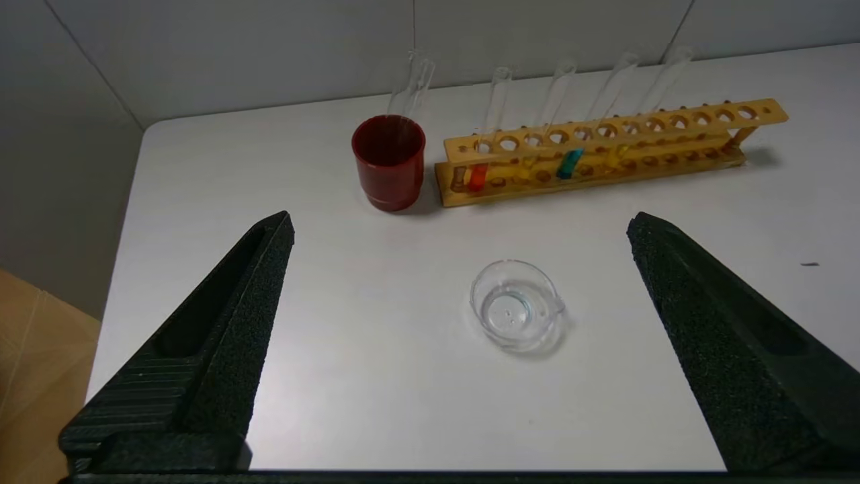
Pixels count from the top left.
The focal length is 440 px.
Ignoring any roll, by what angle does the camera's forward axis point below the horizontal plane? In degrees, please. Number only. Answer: 61
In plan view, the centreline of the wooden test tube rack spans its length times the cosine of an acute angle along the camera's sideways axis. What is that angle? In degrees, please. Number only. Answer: 11
